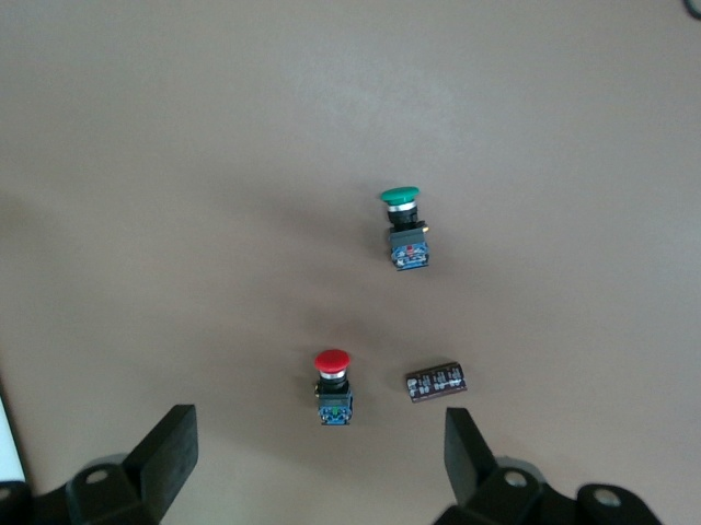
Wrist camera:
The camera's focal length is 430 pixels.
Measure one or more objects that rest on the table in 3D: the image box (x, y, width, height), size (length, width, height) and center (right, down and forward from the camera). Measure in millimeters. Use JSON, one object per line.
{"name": "green push button", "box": [380, 187, 40, 19], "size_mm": [34, 15, 30], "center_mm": [48, -67, 417]}
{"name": "red push button", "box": [314, 349, 36, 25], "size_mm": [35, 14, 34], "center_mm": [-19, 106, 461]}

